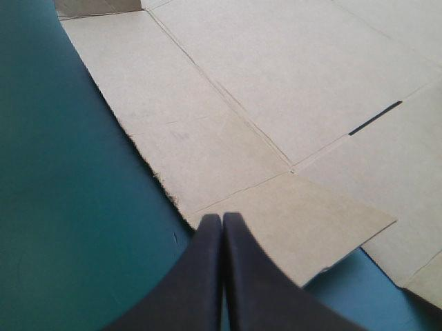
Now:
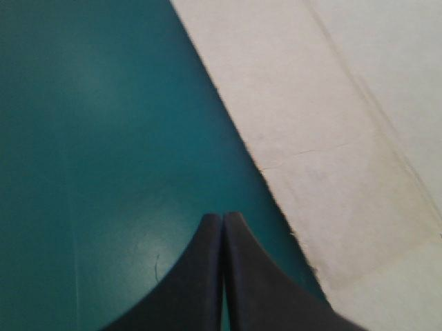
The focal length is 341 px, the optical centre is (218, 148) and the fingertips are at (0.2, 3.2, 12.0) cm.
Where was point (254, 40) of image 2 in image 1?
[133, 59]
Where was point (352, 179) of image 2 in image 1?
[210, 137]
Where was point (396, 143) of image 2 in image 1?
[246, 116]
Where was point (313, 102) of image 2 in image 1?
[178, 92]
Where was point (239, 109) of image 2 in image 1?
[116, 98]
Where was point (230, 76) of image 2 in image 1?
[110, 80]
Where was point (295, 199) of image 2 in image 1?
[159, 152]
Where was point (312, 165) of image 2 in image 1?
[176, 130]
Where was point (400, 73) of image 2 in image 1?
[245, 74]
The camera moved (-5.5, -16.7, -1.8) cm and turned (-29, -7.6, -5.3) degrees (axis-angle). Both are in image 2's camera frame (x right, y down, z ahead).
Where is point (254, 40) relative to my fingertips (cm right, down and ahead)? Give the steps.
Same point in image 1: (133, 59)
Lens distortion: small
With the camera's turn undone = (133, 59) rotated by (29, 7.6, 5.3) degrees = (181, -179)
Shift in y = -179 - 40 = -219 px
Pixels from centre = -179 - 148 = -327 px
Depth = (focal length * move down - pixels from centre * move ahead) / shift = (341 * (-16.7) - (-327) * (-1.8)) / (-219) = (-5694.7 - 588.6) / (-219) = -6283.3 / (-219) = 28.7 cm
Right of the camera = (x - centre x) * depth / focal length = (254 - 218) * 28.7 / 341 = 3.0 cm
Down from the camera = (y - centre y) * depth / focal length = (40 - 148) * 28.7 / 341 = -9.1 cm
From the fingertips = (right, down, depth) - fingertips = (3.0, -9.1, 28.7) - (0.2, 3.2, 12.0) = (2.8, -12.3, 16.7) cm
Would the fingertips close on that exact spot? no
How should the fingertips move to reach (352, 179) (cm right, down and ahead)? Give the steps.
Same point in image 1: (210, 137)
Lens distortion: small
With the camera's turn undone = (210, 137) rotated by (29, 7.6, 5.3) degrees = (269, -55)
Shift in y = -55 - 179 = -234 px
Pixels from centre = -55 - 148 = -203 px
Depth = (focal length * move down - pixels from centre * move ahead) / shift = (341 * (-16.7) - (-203) * (-1.8)) / (-234) = (-5694.7 - 365.4) / (-234) = -6060.1 / (-234) = 25.9 cm
Right of the camera = (x - centre x) * depth / focal length = (352 - 218) * 25.9 / 341 = 10.2 cm
Down from the camera = (y - centre y) * depth / focal length = (179 - 148) * 25.9 / 341 = 2.4 cm
From the fingertips = (right, down, depth) - fingertips = (10.2, 2.4, 25.9) - (0.2, 3.2, 12.0) = (10.0, -0.8, 13.9) cm
Would the fingertips close on that exact spot? no
